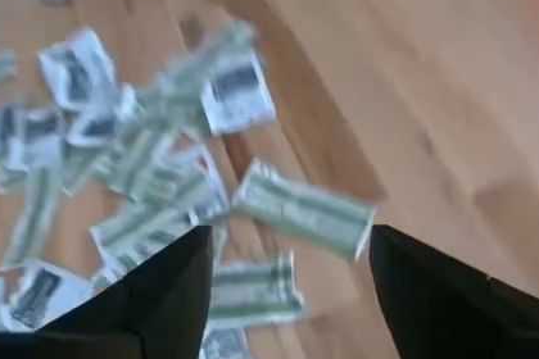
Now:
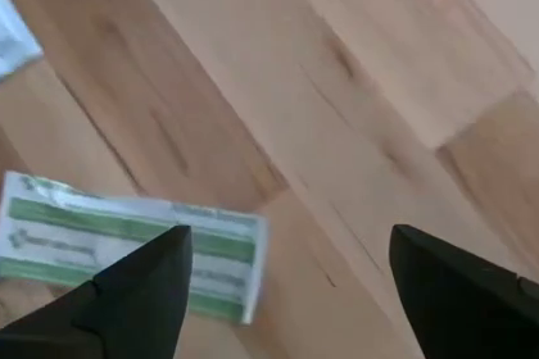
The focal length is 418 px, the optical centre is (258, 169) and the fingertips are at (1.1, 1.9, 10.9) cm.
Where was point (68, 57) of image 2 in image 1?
[287, 118]
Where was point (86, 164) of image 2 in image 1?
[286, 167]
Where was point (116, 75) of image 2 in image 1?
[308, 130]
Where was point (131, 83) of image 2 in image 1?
[316, 135]
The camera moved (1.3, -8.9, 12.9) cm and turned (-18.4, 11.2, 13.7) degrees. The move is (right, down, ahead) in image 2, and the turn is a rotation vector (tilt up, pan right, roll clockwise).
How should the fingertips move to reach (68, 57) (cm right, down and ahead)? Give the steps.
In image 1: (287, 118)
Lens distortion: small
Corrected for the turn = (287, 118) rotated by (18.4, -11.2, -13.7) degrees = (172, -25)
Parallax in x = 172 - 68 = 104 px
Pixels from centre = 172 - 258 = -86 px
Depth = (focal length · move right - pixels from centre · move ahead) / parallax = (418 · 1.3 - (-86) · 12.9) / 104 = (543.4 - (-1109.4)) / 104 = 1652.8 / 104 = 15.9 cm
Right of the camera = (x - centre x) · depth / focal length = (68 - 258) · 15.9 / 418 = -7.2 cm
Down from the camera = (y - centre y) · depth / focal length = (57 - 169) · 15.9 / 418 = -4.3 cm
From the fingertips = (right, down, depth) - fingertips = (-7.2, -4.3, 15.9) - (1.1, 1.9, 10.9) = (-8.3, -6.2, 5.0) cm
Is that point where the fingertips would close? no
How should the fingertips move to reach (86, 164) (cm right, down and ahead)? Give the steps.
In image 1: (286, 167)
Lens distortion: small
Corrected for the turn = (286, 167) rotated by (18.4, -11.2, -13.7) degrees = (185, 31)
Parallax in y = 31 - 164 = -133 px
Pixels from centre = 31 - 169 = -138 px
Depth = (focal length · move down - pixels from centre · move ahead) / parallax = (418 · (-8.9) - (-138) · 12.9) / (-133) = (-3720.2 - (-1780.2)) / (-133) = -1940 / (-133) = 14.6 cm
Right of the camera = (x - centre x) · depth / focal length = (86 - 258) · 14.6 / 418 = -6.0 cm
Down from the camera = (y - centre y) · depth / focal length = (164 - 169) · 14.6 / 418 = -0.2 cm
From the fingertips = (right, down, depth) - fingertips = (-6.0, -0.2, 14.6) - (1.1, 1.9, 10.9) = (-7.1, -2.1, 3.7) cm
Is that point where the fingertips would close? no
